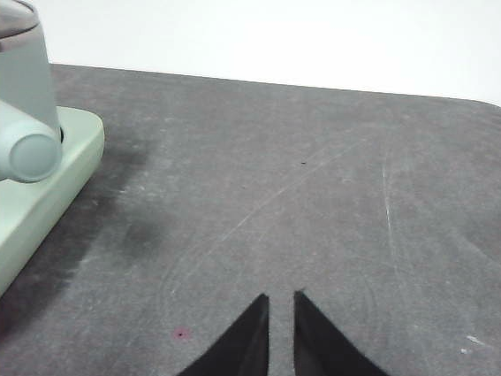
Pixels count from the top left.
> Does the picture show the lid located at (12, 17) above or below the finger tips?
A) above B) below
A
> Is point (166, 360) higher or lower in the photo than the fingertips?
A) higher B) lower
B
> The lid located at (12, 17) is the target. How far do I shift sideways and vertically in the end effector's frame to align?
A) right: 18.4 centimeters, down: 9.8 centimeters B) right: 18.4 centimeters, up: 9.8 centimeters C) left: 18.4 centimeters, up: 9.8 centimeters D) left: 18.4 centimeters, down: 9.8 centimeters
C
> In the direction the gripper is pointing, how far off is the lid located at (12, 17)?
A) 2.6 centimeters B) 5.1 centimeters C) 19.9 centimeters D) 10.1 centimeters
C
